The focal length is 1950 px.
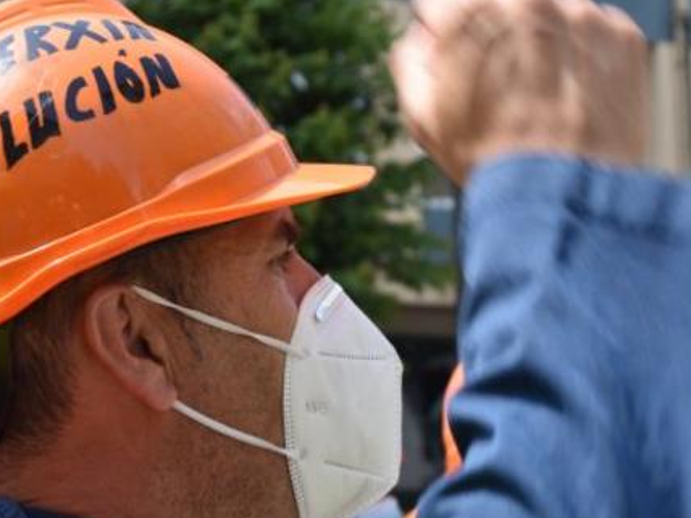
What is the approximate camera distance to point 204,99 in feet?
6.43

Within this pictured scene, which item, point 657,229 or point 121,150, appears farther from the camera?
point 121,150

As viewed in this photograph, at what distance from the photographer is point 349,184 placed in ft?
6.68

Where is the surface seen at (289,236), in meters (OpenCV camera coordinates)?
(-0.06, -0.02, 1.97)

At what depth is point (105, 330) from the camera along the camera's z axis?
180cm

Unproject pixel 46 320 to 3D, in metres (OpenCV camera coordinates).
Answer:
(-0.28, 0.06, 1.82)

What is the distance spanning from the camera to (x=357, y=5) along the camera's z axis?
13.9 m

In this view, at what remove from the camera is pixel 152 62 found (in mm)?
1941

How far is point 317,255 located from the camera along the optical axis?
45.3 ft

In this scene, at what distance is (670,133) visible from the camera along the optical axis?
20.6m

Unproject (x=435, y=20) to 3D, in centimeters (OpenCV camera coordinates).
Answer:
(6, -17, 137)

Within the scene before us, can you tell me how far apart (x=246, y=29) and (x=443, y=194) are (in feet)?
12.9

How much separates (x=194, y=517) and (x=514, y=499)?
0.60 meters

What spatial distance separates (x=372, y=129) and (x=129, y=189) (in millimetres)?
12101

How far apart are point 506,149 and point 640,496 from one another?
0.86 ft

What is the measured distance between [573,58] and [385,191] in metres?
12.7

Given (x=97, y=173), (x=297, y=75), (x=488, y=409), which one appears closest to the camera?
(x=488, y=409)

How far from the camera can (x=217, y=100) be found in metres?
1.98

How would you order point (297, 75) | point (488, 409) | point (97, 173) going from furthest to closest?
point (297, 75) → point (97, 173) → point (488, 409)

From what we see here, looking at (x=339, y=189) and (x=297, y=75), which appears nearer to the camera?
(x=339, y=189)

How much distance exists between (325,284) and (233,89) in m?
0.22

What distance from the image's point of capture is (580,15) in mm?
1371

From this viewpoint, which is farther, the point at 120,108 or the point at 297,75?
the point at 297,75
